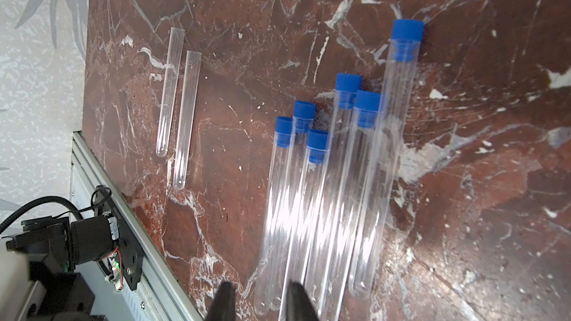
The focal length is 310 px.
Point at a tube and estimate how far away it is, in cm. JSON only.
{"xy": [405, 41], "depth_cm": 16.6}
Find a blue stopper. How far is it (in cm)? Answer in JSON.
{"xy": [347, 82], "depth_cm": 19.2}
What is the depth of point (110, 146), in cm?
55.1
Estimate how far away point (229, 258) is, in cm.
30.8
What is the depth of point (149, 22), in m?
0.42
